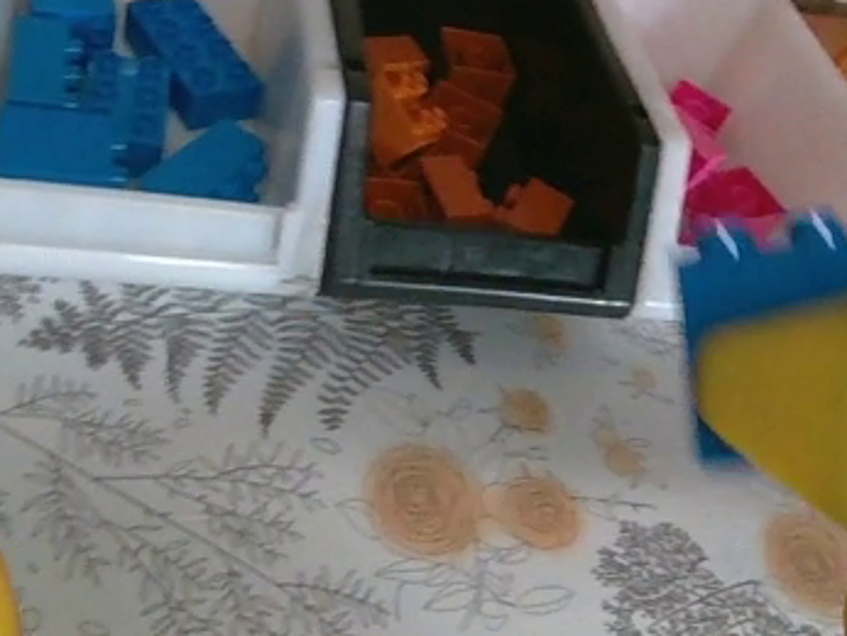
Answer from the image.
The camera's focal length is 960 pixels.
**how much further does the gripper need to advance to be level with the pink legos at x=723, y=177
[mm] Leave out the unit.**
344

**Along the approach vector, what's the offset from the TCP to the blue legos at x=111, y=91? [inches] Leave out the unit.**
10.8

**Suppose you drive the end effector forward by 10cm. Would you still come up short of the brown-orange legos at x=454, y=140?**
yes

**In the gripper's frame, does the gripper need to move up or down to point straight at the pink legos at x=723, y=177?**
down

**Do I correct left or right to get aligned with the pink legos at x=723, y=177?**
right

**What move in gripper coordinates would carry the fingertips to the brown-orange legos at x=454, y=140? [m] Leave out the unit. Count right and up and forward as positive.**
(0.014, -0.065, 0.306)

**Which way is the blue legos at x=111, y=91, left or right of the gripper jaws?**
left

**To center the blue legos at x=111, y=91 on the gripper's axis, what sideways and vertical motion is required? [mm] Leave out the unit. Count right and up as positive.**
(-116, -34)

